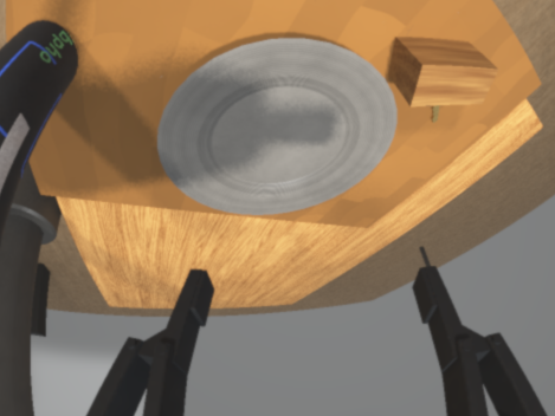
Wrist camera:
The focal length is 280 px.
Operator: please estimate depth for the plate @ column 276, row 127
Robot: 20.5 cm
Operator: what is distance of the surface at column 539, row 38 to the camera
Robot: 72.4 cm
Operator: I'm trying to tell which is farther from the camera, the surface at column 355, row 231 or the block @ column 440, row 71.
Robot: the surface at column 355, row 231
Operator: How far away does the surface at column 531, row 76 sit from the point where this was shot?
Robot: 16.7 cm
